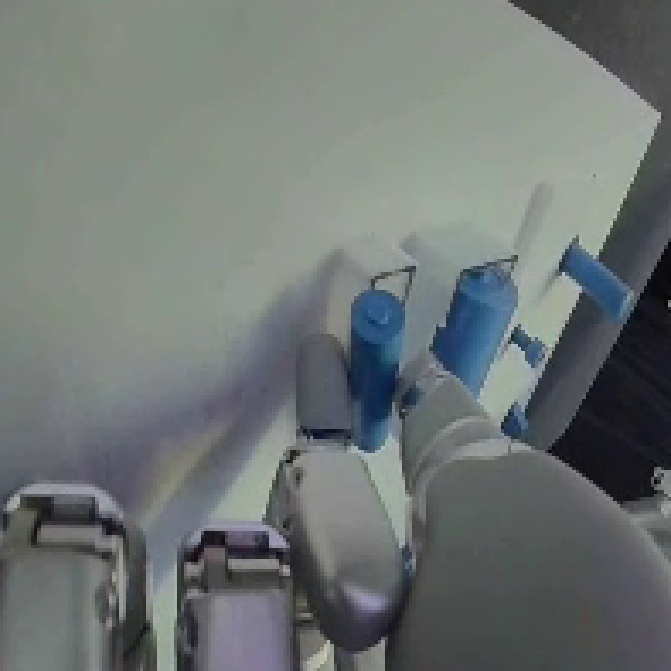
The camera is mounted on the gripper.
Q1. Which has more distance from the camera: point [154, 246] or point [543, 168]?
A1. point [543, 168]

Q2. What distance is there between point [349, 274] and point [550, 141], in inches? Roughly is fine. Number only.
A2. 5

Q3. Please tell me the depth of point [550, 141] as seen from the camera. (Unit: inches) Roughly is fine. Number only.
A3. 7

